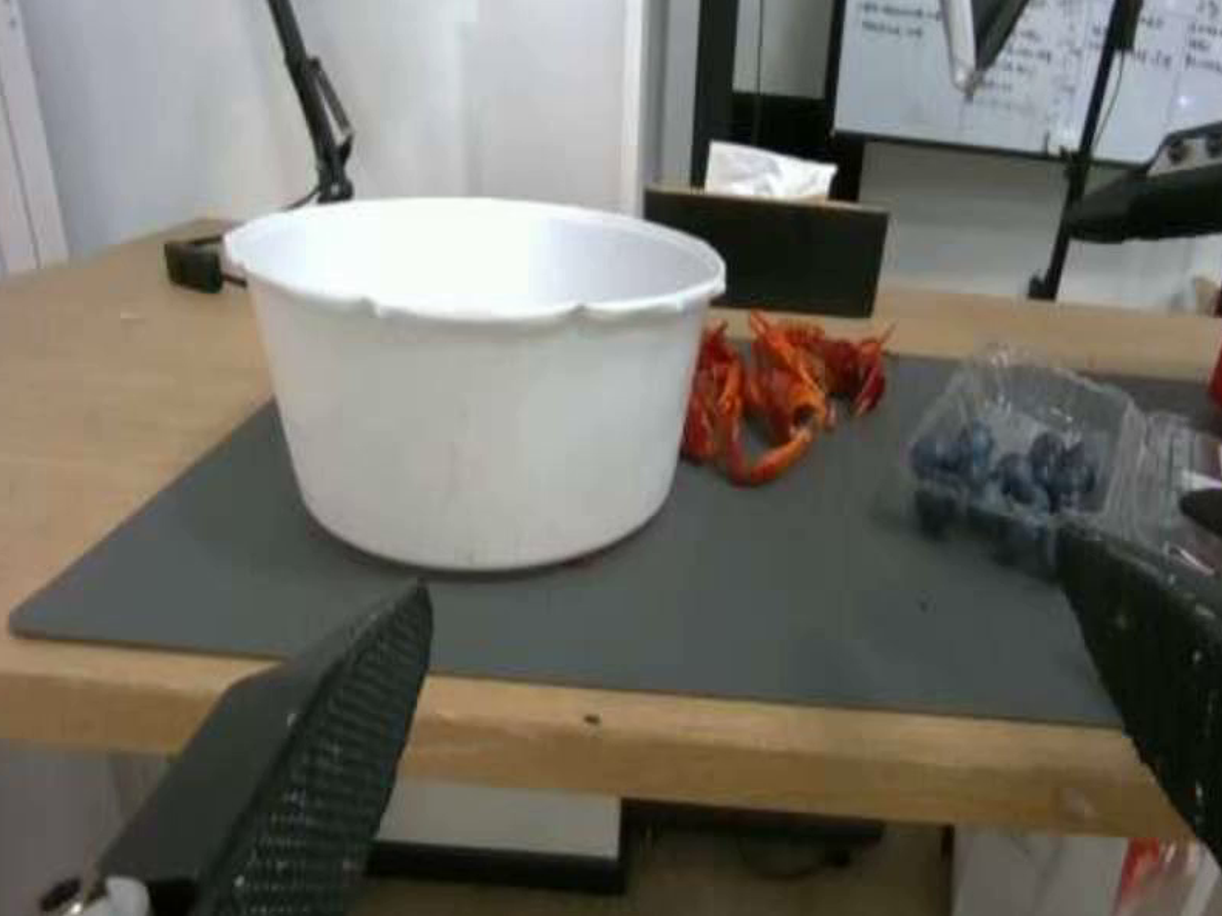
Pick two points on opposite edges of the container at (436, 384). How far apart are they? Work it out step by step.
True span ≈ 17.8 cm
Edge pixels: (272, 384), (689, 384)
Span in pixels = 689 - 272 = 417 px
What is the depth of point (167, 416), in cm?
43.5
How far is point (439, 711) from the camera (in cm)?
26.3
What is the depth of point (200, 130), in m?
0.820
